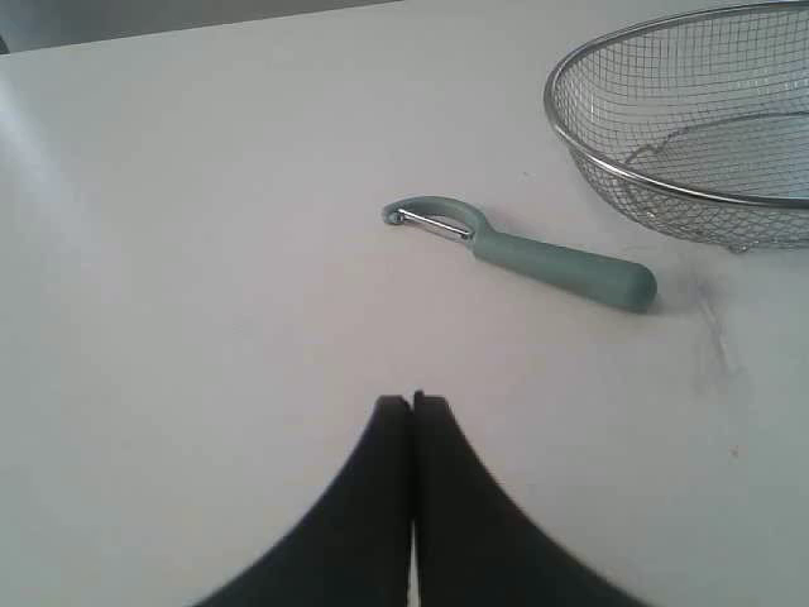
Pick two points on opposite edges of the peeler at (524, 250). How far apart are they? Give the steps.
Real size ≈ 16.4 cm
Opposite edges: (392, 203), (656, 297)
Size in pixels = √((656 - 392)² + (297 - 203)²) = 280 px
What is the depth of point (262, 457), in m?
0.26
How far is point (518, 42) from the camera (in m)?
0.57
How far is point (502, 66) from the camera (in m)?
0.54
